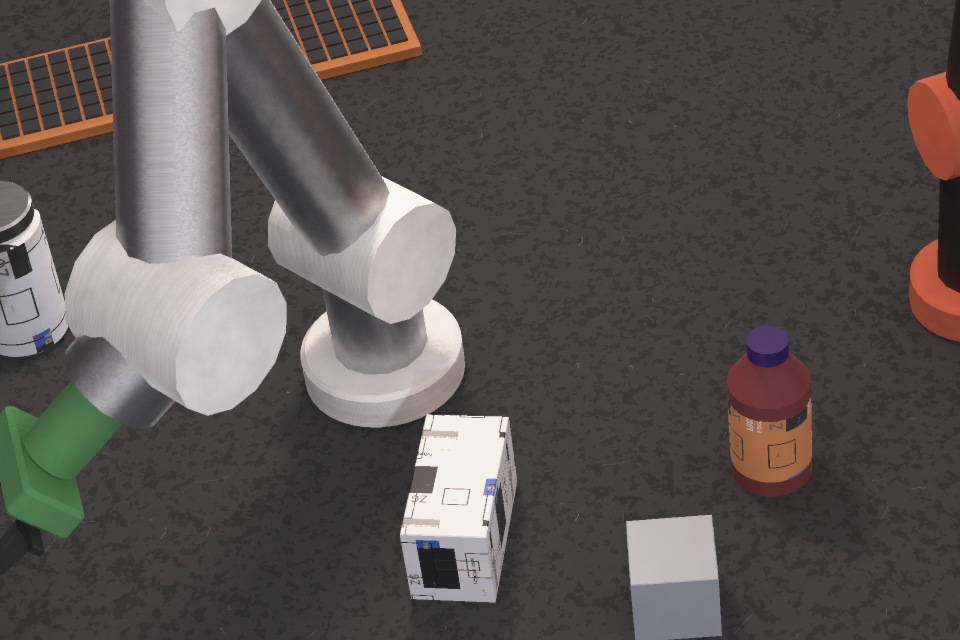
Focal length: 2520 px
- Taking depth into account, what's the distance between the bottle at pixel (770, 416) and the point at (403, 175), in meters? Answer in a sentence.
- I get 0.51 m.
- Please report the distance between the lens and the bottle at pixel (770, 416). (Unit: meters) Answer in a sentence.
- It's roughly 1.81 m from the lens.
- Guess how far the cube at pixel (674, 578) is from the lens. (Unit: meters) Tell me briefly.
- About 1.73 m.
